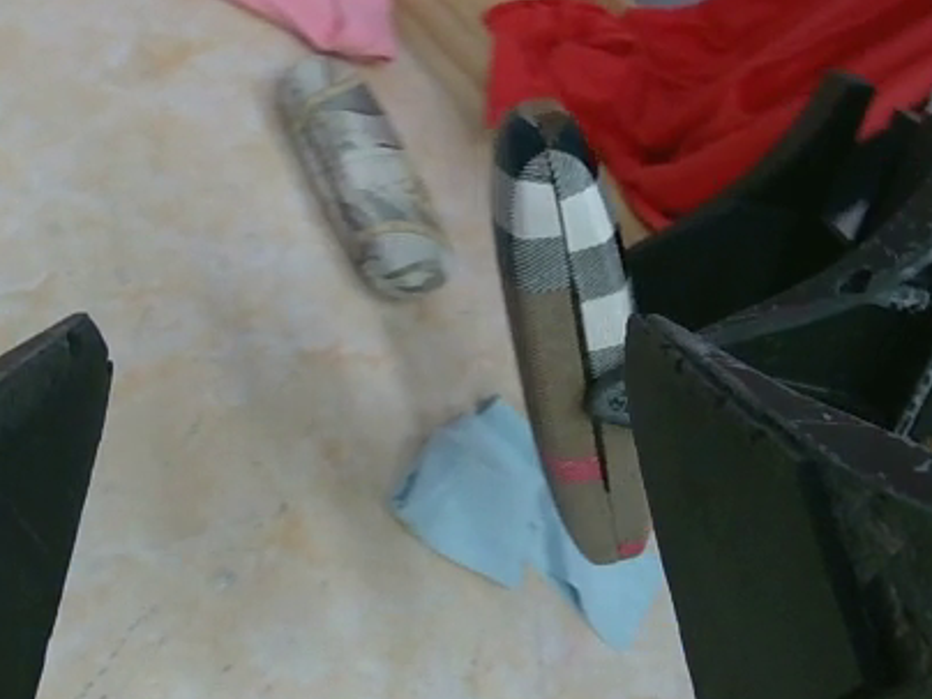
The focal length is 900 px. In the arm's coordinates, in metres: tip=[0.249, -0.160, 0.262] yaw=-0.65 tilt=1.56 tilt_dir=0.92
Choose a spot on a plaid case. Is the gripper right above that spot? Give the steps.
Plaid case: at (561, 257)
Going straight down, the gripper lands at: (15, 667)
Gap right in the picture: about 0.084 m
Gap up in the picture: about 0.074 m
Picture right, in the arm's axes = (cos(yaw), sin(yaw)) = (cos(-0.65), sin(-0.65)) = (0.796, -0.605)
Picture up, in the arm's axes = (-sin(yaw), cos(yaw)) = (0.605, 0.796)
Move = gap right * picture right + gap up * picture up = 0.084 * (0.796, -0.605) + 0.074 * (0.605, 0.796) = (0.112, 0.008) m
New position = tip + move = (0.249, -0.160) + (0.112, 0.008) = (0.361, -0.152) m
Length of the move = sqrt(0.112^2 + 0.008^2) = 0.112 m
Lined up (within 0.02 m)? 0.112 >= 0.02, so no
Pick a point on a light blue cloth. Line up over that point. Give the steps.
Light blue cloth: at (474, 499)
Going straight down, the gripper lands at: (15, 667)
Gap right in the picture: about 0.196 m
Gap up in the picture: about 0.100 m
Picture right, in the arm's axes = (cos(yaw), sin(yaw)) = (cos(-0.65), sin(-0.65)) = (0.796, -0.605)
Picture up, in the arm's axes = (-sin(yaw), cos(yaw)) = (0.605, 0.796)
Move = gap right * picture right + gap up * picture up = 0.196 * (0.796, -0.605) + 0.100 * (0.605, 0.796) = (0.217, -0.039) m
New position = tip + move = (0.249, -0.160) + (0.217, -0.039) = (0.466, -0.199) m
Length of the move = sqrt(0.217^2 + (-0.039)^2) = 0.220 m
Lined up already (within 0.02 m)? 0.220 >= 0.02, so no
